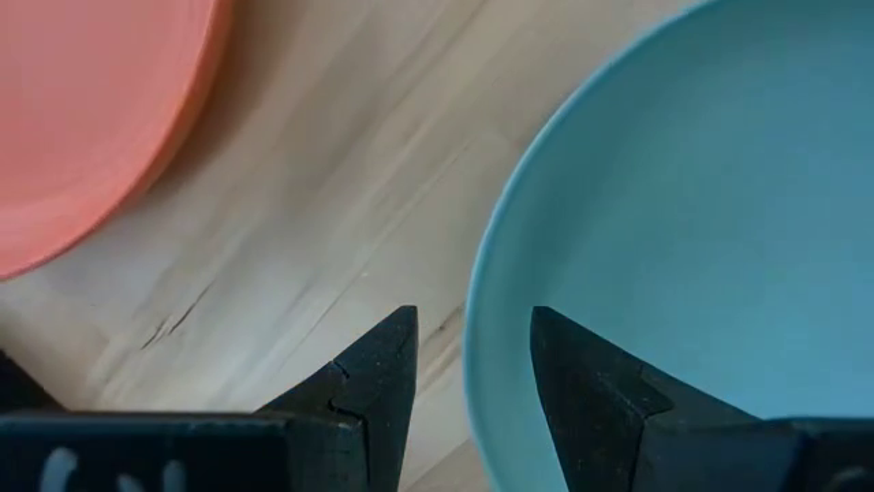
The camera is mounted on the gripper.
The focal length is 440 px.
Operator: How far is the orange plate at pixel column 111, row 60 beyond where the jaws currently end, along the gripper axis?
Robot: 1.8 inches
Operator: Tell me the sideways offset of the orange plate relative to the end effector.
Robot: 4.3 inches left
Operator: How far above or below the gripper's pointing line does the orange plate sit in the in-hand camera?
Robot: 2.5 inches up
